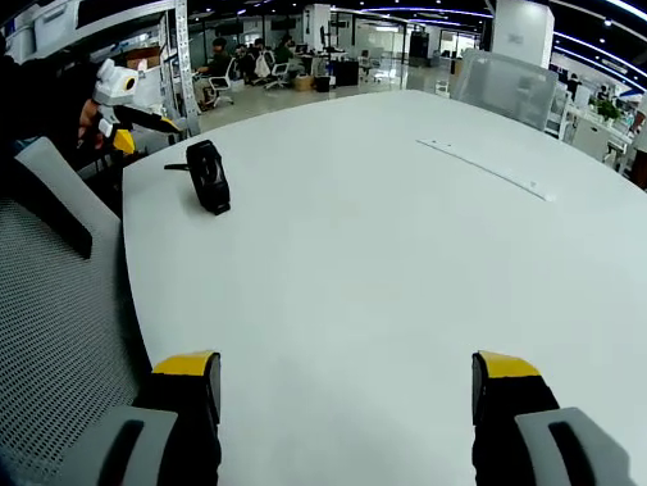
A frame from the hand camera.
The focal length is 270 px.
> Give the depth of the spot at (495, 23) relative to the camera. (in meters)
2.859 m.
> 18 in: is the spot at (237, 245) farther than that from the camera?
No.
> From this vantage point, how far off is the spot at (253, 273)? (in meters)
0.277 m.
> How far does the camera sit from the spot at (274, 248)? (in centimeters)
30.4 cm.
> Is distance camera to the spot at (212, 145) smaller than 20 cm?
No.
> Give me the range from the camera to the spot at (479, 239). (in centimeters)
29.9 cm.
